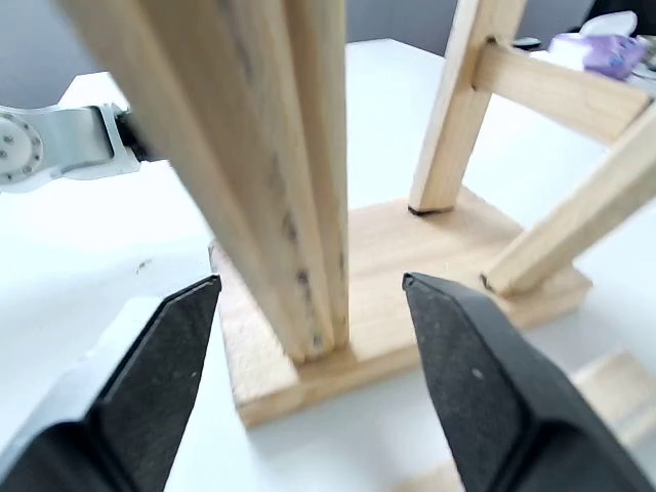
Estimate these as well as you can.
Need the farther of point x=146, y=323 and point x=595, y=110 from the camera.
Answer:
Point x=595, y=110
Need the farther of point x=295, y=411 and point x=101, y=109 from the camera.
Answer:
Point x=101, y=109
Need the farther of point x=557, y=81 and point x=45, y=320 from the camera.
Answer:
Point x=45, y=320
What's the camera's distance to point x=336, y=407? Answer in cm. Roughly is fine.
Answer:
17 centimeters
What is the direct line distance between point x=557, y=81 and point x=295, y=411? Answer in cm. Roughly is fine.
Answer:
21 centimeters
